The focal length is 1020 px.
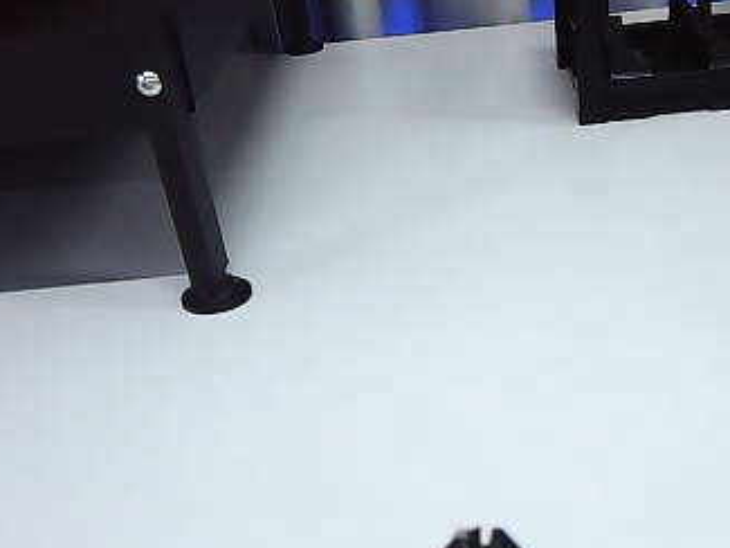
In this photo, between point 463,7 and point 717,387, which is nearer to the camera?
point 717,387

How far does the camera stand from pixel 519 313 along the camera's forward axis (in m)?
0.385

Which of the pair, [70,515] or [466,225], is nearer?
[70,515]

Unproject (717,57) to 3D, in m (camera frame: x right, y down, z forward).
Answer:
(0.194, -0.120, 0.556)

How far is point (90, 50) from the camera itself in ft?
1.213

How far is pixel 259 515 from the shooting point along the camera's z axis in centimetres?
30.2

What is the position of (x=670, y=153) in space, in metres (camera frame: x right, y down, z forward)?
(0.152, -0.060, 0.501)

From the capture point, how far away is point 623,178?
484 millimetres

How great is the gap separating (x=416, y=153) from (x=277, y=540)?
0.965 feet

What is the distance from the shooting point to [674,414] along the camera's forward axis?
31.5cm

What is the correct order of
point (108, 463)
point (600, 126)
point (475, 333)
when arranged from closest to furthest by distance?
1. point (108, 463)
2. point (475, 333)
3. point (600, 126)

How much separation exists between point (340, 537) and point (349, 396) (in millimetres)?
71

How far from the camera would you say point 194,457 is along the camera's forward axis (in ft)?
1.094

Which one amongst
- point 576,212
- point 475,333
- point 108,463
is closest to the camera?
point 108,463

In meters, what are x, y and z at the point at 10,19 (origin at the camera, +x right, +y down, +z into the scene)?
(-0.125, -0.090, 0.392)

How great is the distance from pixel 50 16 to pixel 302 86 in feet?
0.976

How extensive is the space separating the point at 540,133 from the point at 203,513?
0.317 m

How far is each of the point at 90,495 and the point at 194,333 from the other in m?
0.096

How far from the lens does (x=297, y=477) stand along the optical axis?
1.036 ft

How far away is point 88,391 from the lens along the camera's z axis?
14.90 inches

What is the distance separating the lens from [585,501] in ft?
0.936

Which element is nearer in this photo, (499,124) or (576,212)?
(576,212)

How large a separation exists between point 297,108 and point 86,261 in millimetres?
201
